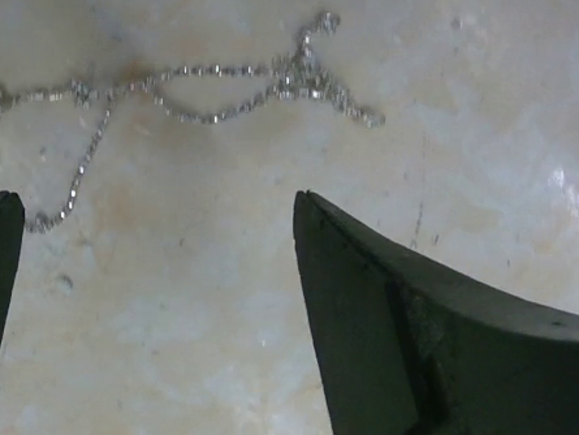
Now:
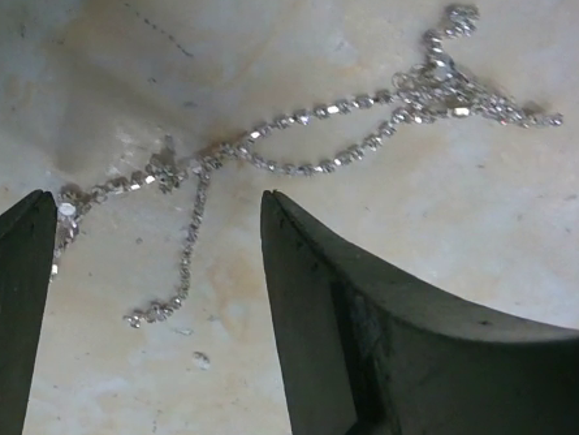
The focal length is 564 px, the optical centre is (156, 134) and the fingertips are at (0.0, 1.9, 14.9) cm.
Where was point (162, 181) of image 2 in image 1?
[77, 99]
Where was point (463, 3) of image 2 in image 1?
[332, 12]
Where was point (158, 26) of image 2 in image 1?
out of view
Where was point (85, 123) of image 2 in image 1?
[28, 31]
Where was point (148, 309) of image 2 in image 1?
[33, 221]
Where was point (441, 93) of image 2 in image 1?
[305, 78]
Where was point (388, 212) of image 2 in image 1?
[250, 173]
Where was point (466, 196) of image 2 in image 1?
[310, 173]
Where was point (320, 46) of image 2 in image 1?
[226, 16]
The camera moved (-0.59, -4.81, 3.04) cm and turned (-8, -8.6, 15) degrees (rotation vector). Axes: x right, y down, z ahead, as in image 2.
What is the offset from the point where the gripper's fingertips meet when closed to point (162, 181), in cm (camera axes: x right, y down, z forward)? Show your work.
Match in image 1: (77, 99)
Lens distortion: small
Without the rotation = (77, 99) rotated by (8, 8.6, -15) degrees = (144, 31)
Shift in y = 31 − 181 = -150 px
Pixels from centre = 31 − 134 = -103 px
Depth = (focal length × move down − pixels from centre × move ahead) / shift = (564 × (-4.81) − (-103) × 3.04) / (-150) = (-2712.84 − (-313.12)) / (-150) = -2399.72 / (-150) = 16.0 cm
Right of the camera = (x − centre x) × depth / focal length = (162 − 156) × 16.0 / 564 = 0.2 cm
Down from the camera = (y − centre y) × depth / focal length = (181 − 134) × 16.0 / 564 = 1.3 cm
From the fingertips = (right, down, depth) − fingertips = (0.2, 1.3, 16.0) − (0.0, 1.9, 14.9) = (0.2, -0.6, 1.1) cm
Would closing now pinch that exact spot? maybe
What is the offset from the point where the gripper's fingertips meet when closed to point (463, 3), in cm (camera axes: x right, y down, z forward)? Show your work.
Match in image 1: (332, 12)
Lens distortion: small
Without the rotation = (332, 12) rotated by (8, 8.6, -15) degrees = (387, -141)
Shift in y = -141 − 3 = -144 px
Pixels from centre = -141 − 134 = -275 px
Depth = (focal length × move down − pixels from centre × move ahead) / shift = (564 × (-4.81) − (-275) × 3.04) / (-144) = (-2712.84 − (-836)) / (-144) = -1876.84 / (-144) = 13.0 cm
Right of the camera = (x − centre x) × depth / focal length = (463 − 156) × 13.0 / 564 = 7.1 cm
Down from the camera = (y − centre y) × depth / focal length = (3 − 134) × 13.0 / 564 = -3.0 cm
From the fingertips = (right, down, depth) − fingertips = (7.1, -3.0, 13.0) − (0.0, 1.9, 14.9) = (7.1, -4.9, -1.9) cm
Would closing now pinch that exact spot? no
